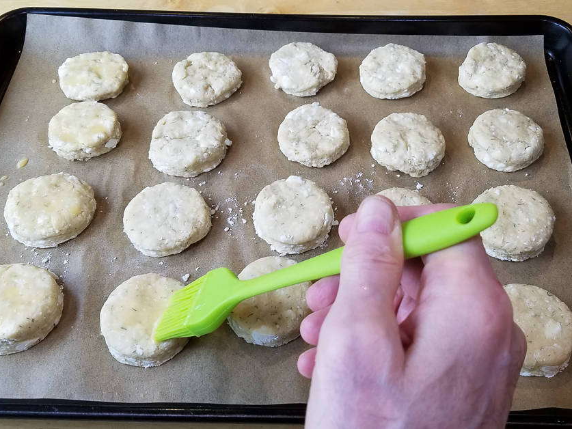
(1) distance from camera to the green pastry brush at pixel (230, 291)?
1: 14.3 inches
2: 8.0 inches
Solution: 1: 14.3 inches
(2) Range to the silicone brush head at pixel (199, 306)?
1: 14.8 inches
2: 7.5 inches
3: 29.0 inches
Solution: 1: 14.8 inches
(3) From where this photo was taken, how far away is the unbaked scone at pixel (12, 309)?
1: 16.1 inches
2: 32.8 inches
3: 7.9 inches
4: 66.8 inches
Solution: 1: 16.1 inches
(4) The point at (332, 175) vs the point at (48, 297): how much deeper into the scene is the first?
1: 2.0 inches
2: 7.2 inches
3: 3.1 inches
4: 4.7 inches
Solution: 3: 3.1 inches
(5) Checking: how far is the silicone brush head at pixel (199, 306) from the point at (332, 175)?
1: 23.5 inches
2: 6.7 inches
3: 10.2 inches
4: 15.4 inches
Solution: 2: 6.7 inches
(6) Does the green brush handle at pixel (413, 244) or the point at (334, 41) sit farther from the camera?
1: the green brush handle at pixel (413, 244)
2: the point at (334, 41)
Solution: 2: the point at (334, 41)
